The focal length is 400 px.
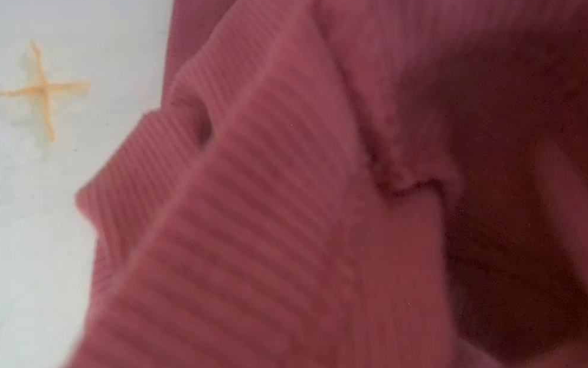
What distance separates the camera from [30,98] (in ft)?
0.450

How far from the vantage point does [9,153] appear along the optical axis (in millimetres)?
133

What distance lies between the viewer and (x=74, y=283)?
13.2 cm

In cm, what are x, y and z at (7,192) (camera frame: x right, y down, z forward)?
(-9.9, 0.3, 13.1)

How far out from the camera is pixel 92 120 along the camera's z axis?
0.141 meters

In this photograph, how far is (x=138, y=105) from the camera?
0.145 metres

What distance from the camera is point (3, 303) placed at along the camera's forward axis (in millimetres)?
126

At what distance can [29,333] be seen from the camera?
0.416ft

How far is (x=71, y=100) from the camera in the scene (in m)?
0.140

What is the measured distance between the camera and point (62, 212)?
0.441 feet
